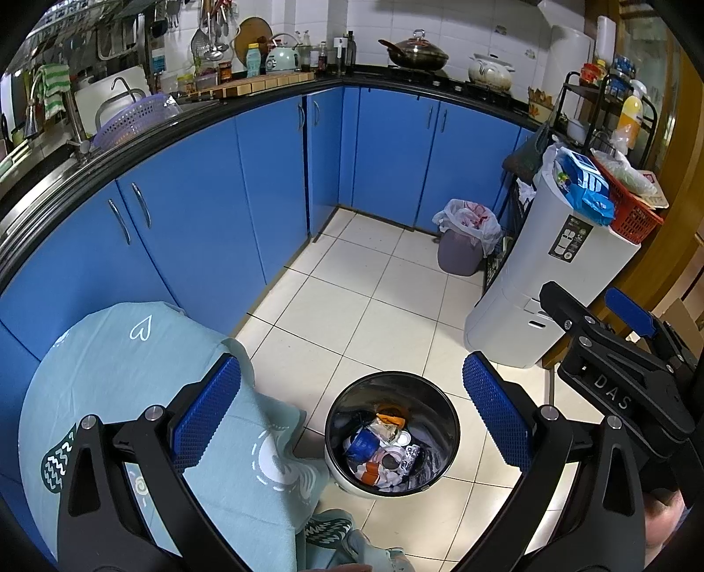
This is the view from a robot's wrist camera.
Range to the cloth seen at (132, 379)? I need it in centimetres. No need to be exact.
Close to 26 cm.
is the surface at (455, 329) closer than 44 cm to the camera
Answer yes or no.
no
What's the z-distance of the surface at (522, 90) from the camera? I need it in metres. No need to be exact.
Somewhere near 1.03 m.
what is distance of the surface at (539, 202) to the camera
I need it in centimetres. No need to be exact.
I'd say 57 cm.
